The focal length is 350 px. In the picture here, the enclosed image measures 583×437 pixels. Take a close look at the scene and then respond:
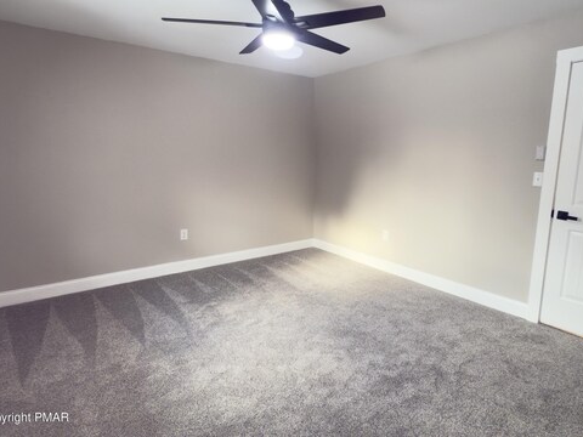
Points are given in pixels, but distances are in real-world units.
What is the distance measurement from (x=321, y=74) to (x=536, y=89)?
2.66 meters

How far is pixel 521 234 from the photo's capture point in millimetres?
2713

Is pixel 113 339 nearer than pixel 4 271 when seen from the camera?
Yes

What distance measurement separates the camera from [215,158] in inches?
164

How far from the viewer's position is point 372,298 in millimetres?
3291

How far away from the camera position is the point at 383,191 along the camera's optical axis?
3.93 meters

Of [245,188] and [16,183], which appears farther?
[245,188]

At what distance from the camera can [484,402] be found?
182cm

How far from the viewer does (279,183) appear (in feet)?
15.4

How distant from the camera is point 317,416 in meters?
1.80

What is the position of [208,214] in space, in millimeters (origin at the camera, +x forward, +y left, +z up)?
(4210, 953, 50)

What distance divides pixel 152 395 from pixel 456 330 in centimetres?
214

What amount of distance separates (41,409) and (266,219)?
3.03 meters

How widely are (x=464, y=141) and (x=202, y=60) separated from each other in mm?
2882

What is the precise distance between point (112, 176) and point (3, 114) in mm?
904

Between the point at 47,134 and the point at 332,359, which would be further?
the point at 47,134

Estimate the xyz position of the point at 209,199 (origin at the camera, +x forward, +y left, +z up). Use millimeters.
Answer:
(4196, 936, 221)

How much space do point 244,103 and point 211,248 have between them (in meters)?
1.78

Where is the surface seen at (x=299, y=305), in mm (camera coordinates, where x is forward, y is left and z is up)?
(3171, -86, -789)

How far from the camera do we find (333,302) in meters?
3.21

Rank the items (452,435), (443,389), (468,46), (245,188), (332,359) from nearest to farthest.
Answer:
(452,435) → (443,389) → (332,359) → (468,46) → (245,188)

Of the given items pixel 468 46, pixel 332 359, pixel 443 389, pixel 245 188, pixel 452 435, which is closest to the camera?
pixel 452 435

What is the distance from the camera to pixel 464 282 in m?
3.19
